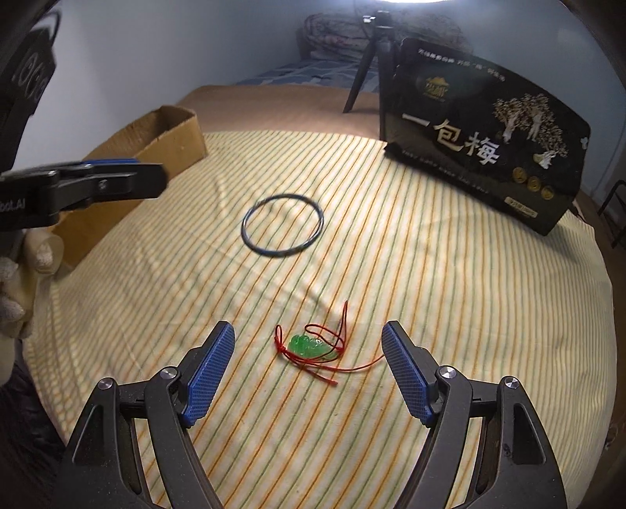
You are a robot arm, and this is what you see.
what depth is pixel (430,443) at
Reply in plain English. -> By my estimate, pixel (430,443) is 1.7 in from the camera.
What distance is pixel (326,208) from the camera at? Reply in plain English. -> The camera sees pixel (326,208) at a depth of 8.3 in.
Can you tell how far pixel (211,450) is from the camera? Reply in plain English. -> From the lens, pixel (211,450) is about 4.1 in away.
i need the depth for pixel (222,356)
Reply in plain English. -> The picture puts pixel (222,356) at a depth of 3.7 in.
depth check: pixel (391,296) beyond pixel (241,432)? -> yes
Under 10 in from the camera, pixel (223,70)? -> no
